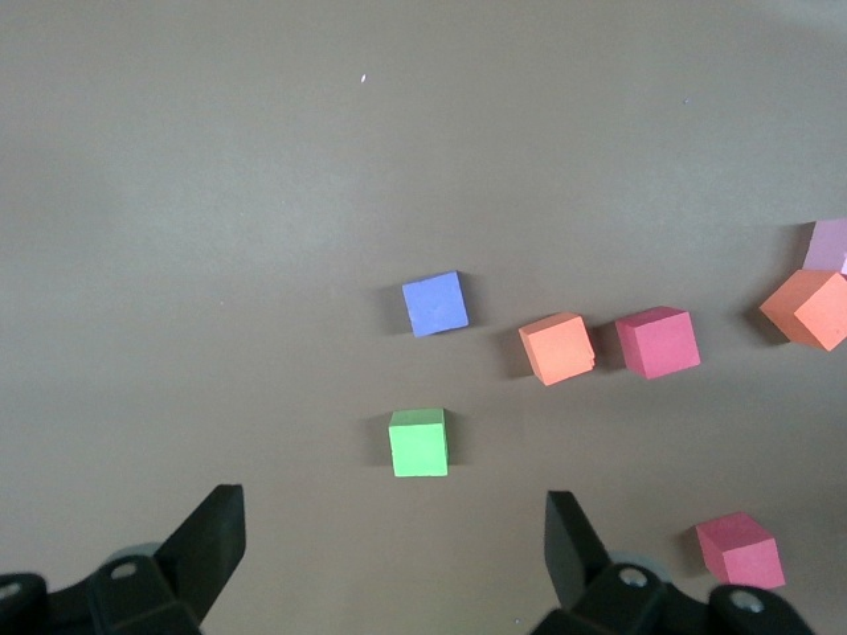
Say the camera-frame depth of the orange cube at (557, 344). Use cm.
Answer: About 54cm
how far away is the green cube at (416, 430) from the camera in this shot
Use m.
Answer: About 0.56m
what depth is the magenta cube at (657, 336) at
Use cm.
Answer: About 54cm
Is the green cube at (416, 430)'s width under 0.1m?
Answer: Yes
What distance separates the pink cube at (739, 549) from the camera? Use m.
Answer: About 0.57m
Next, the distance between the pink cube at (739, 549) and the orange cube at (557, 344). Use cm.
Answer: About 31cm
